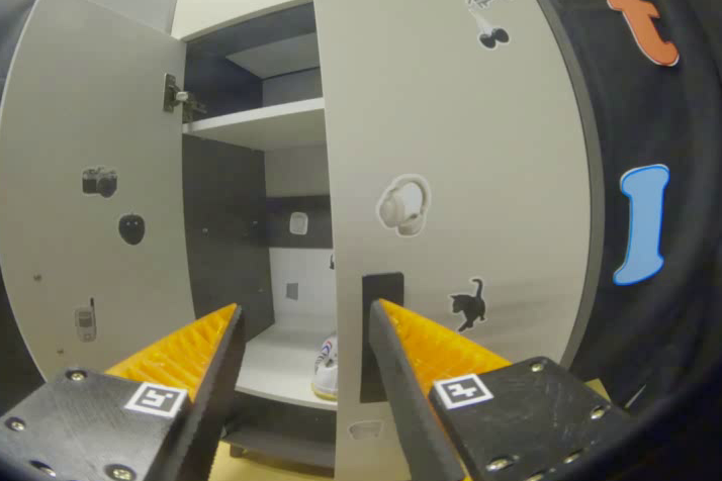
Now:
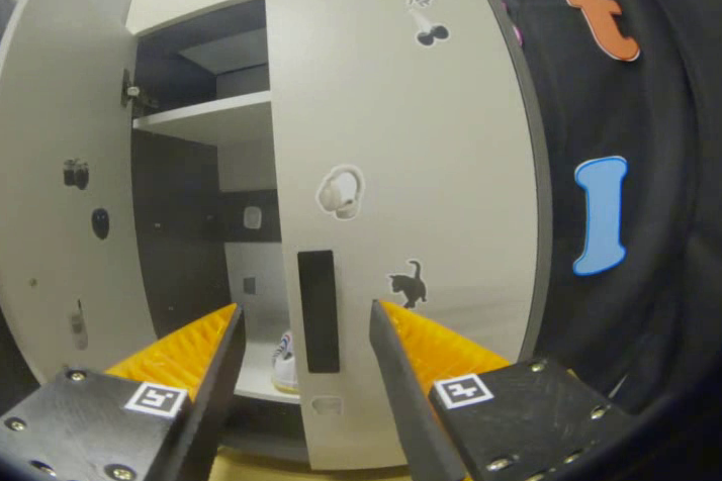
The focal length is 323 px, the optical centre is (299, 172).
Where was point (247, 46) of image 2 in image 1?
[296, 51]
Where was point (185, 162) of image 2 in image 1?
[233, 167]
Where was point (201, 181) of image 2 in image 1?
[248, 186]
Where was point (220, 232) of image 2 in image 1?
[265, 238]
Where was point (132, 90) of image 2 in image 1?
[181, 95]
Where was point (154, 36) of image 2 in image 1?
[202, 41]
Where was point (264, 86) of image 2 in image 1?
[316, 92]
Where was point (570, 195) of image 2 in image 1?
[616, 204]
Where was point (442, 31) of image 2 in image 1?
[502, 34]
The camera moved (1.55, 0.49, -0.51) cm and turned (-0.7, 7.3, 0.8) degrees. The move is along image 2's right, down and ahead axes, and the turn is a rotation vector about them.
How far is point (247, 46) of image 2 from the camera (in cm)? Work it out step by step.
Match in image 1: (296, 51)
Lens distortion: too large to triangulate
Depth by eye: about 50.1 cm
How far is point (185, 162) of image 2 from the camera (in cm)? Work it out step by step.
Match in image 1: (233, 167)
Lens distortion: small
Without the rotation = (233, 167) rotated by (0.7, -7.3, -0.8) degrees = (189, 164)
Shift in x = 189 - 185 = 4 px, too small to triangulate
Depth by eye: about 55.0 cm
